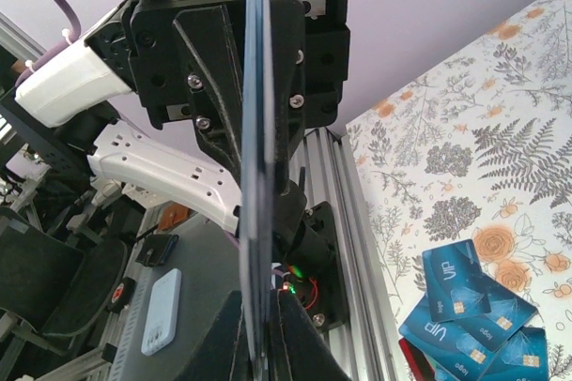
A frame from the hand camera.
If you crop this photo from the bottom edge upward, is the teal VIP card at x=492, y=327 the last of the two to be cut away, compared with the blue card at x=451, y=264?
no

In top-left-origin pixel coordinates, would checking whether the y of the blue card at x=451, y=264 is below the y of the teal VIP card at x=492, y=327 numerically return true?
yes

